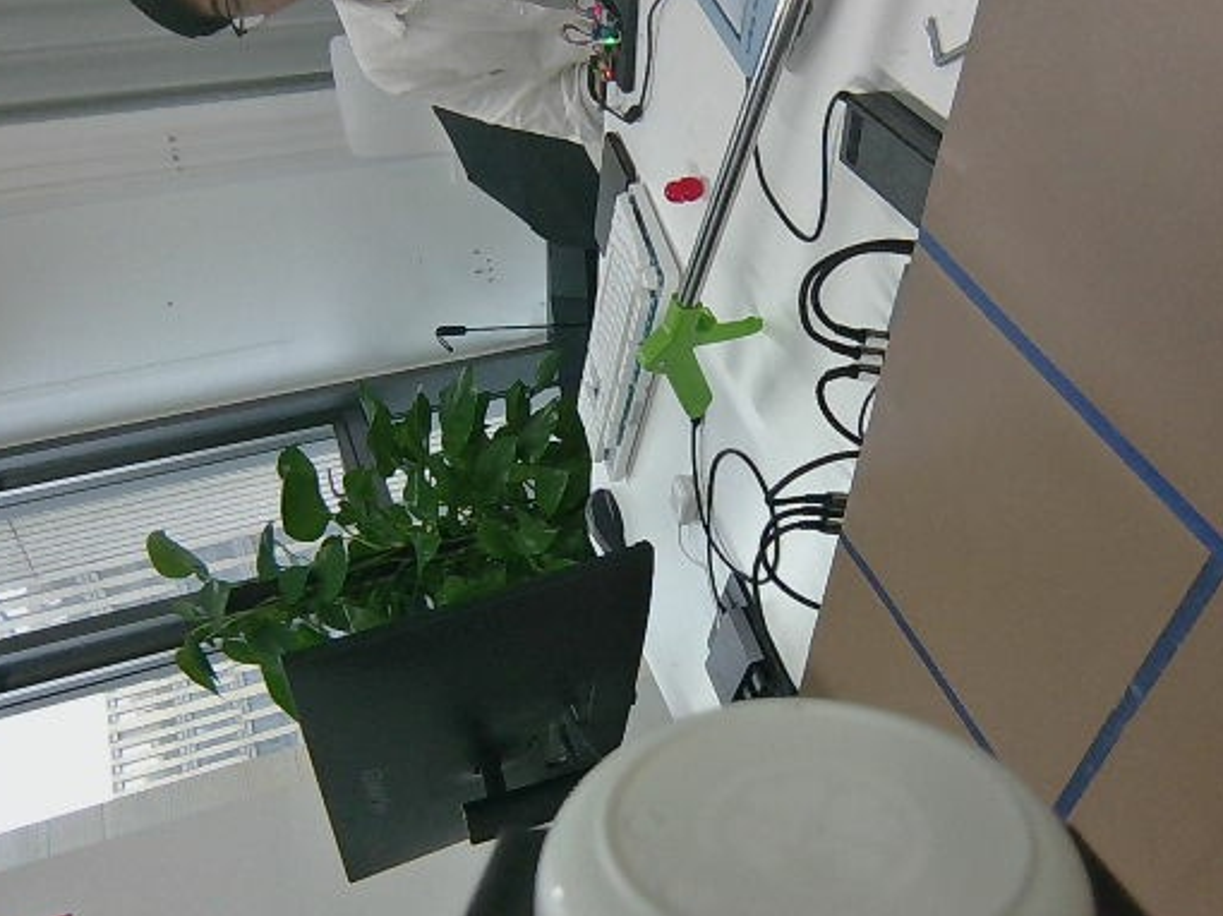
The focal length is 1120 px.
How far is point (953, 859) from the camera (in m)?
0.116
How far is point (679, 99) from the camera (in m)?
1.036
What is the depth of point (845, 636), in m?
0.797
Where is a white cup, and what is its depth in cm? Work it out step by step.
Pixel: (780, 871)
Edges: (538, 875), (1085, 875)
Span in pixels = 1085 − 538 = 547 px
True span ≈ 5.9 cm
Distance = focal length × true span / span in pixels = 1120 × 5.9 / 547 = 12.1 cm
